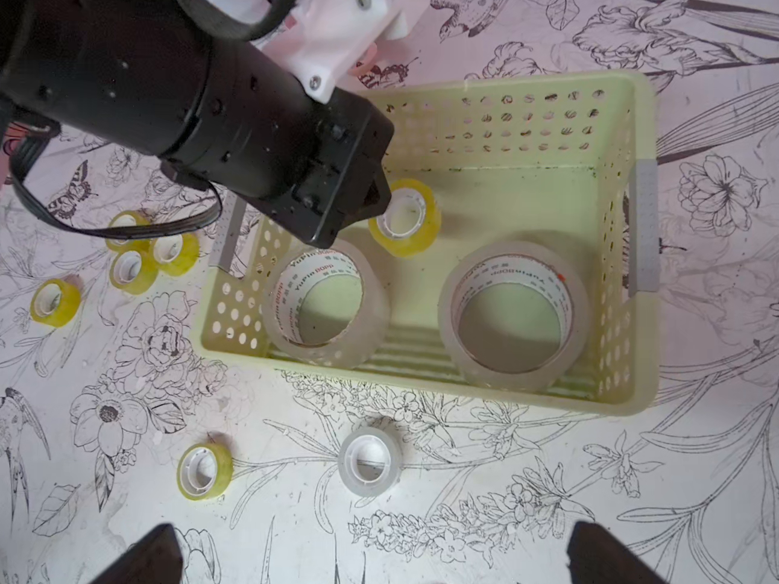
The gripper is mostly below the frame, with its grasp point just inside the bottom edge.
**Relative to the hand, does the pale yellow-green storage box at 533,155 fall on the left or right? Tell me briefly.**
Right!

**What's the straight-line gap from fingertip to the wide whitish tape roll at 521,263? Tell me briefly.**
24.2 centimetres in a straight line.

**Robot self-check: advance 10 centimetres in gripper direction; still short of the pale yellow-green storage box at 533,155? True or false?**
True

